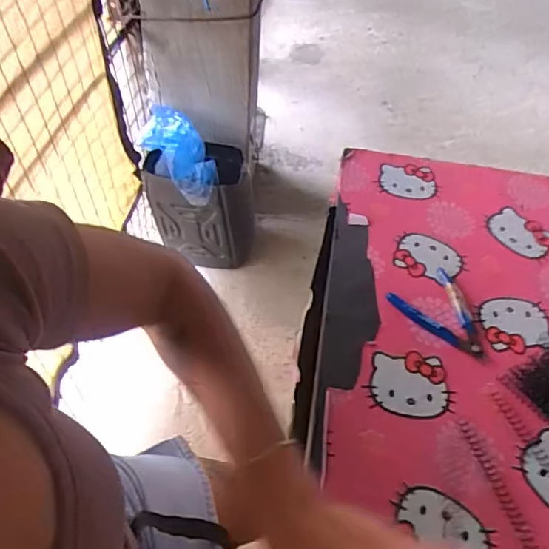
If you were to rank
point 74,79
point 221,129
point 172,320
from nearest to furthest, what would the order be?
point 172,320, point 74,79, point 221,129

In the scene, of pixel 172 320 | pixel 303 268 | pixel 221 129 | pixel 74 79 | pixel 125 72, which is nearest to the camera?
pixel 172 320

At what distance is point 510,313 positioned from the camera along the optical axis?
60.0 cm

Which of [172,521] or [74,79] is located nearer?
[172,521]

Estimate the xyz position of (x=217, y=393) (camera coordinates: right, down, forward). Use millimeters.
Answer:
(-47, 99, 431)

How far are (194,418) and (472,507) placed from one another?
111.0 centimetres

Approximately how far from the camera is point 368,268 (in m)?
0.625

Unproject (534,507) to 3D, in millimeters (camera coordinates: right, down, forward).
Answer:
(233, 209, 465)

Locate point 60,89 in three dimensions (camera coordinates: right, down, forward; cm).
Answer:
(-45.5, -39.3, 110.1)

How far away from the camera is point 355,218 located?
672 millimetres

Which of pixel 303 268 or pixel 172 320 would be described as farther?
pixel 303 268

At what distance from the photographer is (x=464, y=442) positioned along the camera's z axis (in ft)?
1.630

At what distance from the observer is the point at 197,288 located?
1.424 feet

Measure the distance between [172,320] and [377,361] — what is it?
0.232 m

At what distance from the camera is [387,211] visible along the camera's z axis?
694 mm

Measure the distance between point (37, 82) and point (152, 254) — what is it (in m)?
0.782

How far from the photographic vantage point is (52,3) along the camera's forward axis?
3.326 ft

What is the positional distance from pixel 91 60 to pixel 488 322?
1049 millimetres

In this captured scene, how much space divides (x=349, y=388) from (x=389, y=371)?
0.161 ft

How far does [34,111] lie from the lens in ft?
3.336

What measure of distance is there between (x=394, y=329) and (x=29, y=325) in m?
0.393

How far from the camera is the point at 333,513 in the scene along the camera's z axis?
0.365 metres

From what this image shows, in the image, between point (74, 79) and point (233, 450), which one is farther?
point (74, 79)
